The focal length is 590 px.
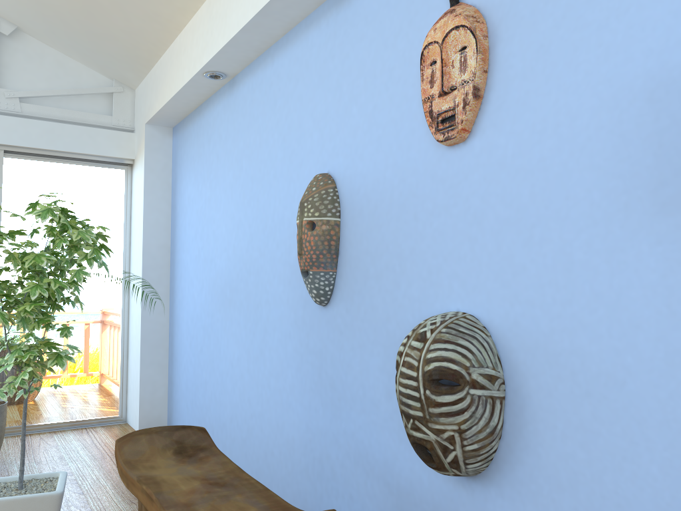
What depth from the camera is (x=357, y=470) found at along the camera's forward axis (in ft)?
7.01

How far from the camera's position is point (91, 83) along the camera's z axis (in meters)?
4.47

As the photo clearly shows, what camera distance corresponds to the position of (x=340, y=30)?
2342mm

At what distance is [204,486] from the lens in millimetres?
1686

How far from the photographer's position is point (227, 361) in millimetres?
3268

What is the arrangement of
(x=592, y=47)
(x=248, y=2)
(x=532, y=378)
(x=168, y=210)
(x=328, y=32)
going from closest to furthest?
1. (x=592, y=47)
2. (x=532, y=378)
3. (x=328, y=32)
4. (x=248, y=2)
5. (x=168, y=210)

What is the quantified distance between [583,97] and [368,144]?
899 millimetres

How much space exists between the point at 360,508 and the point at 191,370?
200 cm

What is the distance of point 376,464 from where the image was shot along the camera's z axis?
80.2 inches

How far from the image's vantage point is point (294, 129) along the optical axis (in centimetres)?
266

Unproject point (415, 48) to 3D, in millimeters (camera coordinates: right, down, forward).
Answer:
(246, -674, 1926)

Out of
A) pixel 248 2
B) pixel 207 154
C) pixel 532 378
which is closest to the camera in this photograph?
pixel 532 378

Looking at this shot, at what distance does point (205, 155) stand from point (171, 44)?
2.42ft

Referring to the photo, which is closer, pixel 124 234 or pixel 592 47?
pixel 592 47

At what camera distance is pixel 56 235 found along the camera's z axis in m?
2.36

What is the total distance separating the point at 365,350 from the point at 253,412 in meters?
1.08

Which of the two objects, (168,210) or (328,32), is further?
(168,210)

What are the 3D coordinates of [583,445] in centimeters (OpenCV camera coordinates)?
(56, 43, 135)

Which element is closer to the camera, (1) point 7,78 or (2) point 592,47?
(2) point 592,47

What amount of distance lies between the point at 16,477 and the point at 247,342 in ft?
3.76

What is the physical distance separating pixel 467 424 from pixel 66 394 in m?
3.65

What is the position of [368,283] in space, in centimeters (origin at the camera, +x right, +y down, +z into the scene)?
(10, 10, 211)

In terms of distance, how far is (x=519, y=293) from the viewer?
1.52 metres
